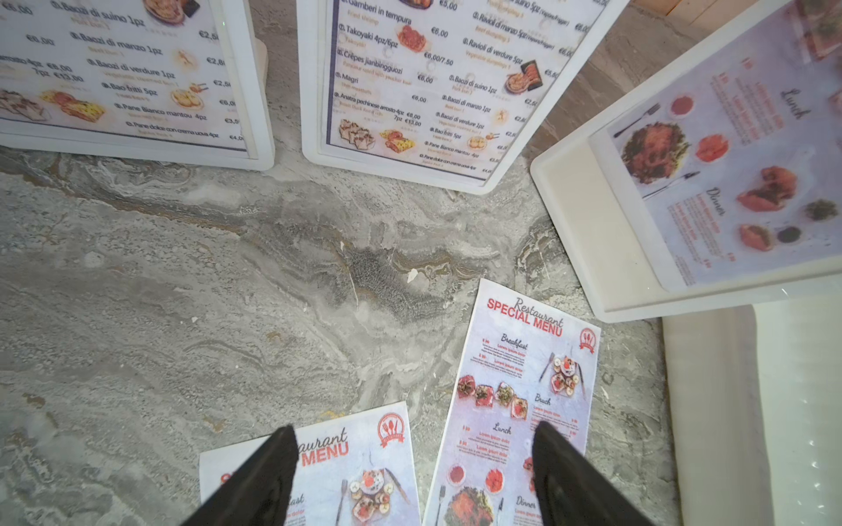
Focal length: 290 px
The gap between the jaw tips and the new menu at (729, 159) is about 9.9 in.
